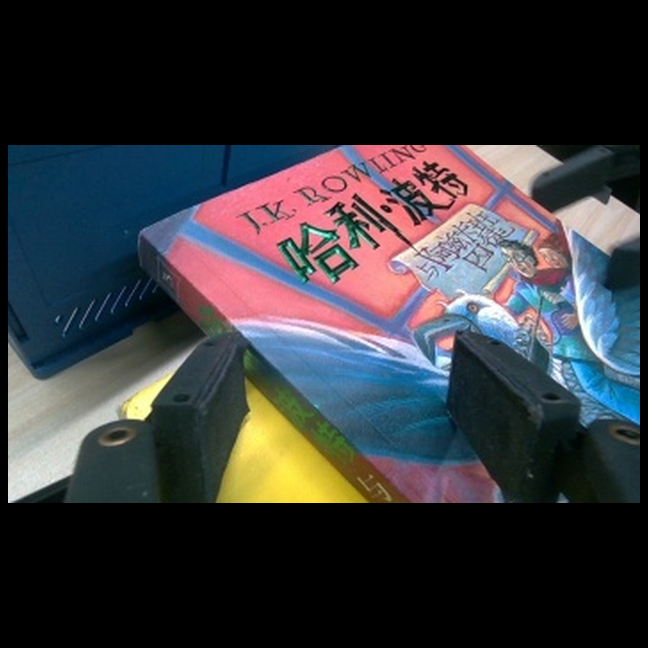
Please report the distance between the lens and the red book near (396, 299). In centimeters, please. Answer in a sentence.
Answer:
From the viewpoint of this photo, the red book near (396, 299) is 11.5cm away.
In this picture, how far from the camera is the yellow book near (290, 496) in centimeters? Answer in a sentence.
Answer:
From where the picture was taken, the yellow book near (290, 496) is about 9.7cm away.
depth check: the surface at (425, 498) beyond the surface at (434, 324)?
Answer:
no
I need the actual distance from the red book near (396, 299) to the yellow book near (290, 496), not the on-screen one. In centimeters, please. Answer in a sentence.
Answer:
The direct distance between the red book near (396, 299) and the yellow book near (290, 496) works out to 6.2cm.
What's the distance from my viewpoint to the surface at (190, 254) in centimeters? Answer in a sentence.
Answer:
The camera sees the surface at (190, 254) at a depth of 10.0cm.
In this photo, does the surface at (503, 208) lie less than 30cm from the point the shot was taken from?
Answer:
yes
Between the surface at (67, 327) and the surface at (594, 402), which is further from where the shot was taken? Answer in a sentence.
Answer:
Between the surface at (594, 402) and the surface at (67, 327), the more distant from the lens is the surface at (67, 327).
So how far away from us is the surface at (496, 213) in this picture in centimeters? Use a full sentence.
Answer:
The distance between the camera and the surface at (496, 213) comes out to 17.5cm.
